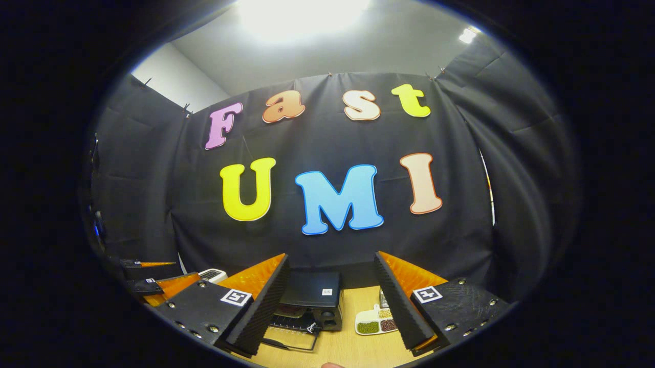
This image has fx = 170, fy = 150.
Query: Looking at this photo, what's the depth of the point at (377, 304)?
1. 45.4 cm
2. 22.6 cm
Result: 1
Query: Could you tell me how far apart the point at (254, 202) and the oven at pixel (309, 292) really are?
1. 75.8 cm
2. 49.2 cm
3. 116.9 cm
Result: 2
Query: Tell me which of the oven at pixel (309, 292) and the point at (404, 189) sits nearer to the lens.
1. the oven at pixel (309, 292)
2. the point at (404, 189)
Result: 1
Query: Where along the depth axis is the point at (228, 92), counting from the camera?
1. 278.7 cm
2. 174.1 cm
Result: 2
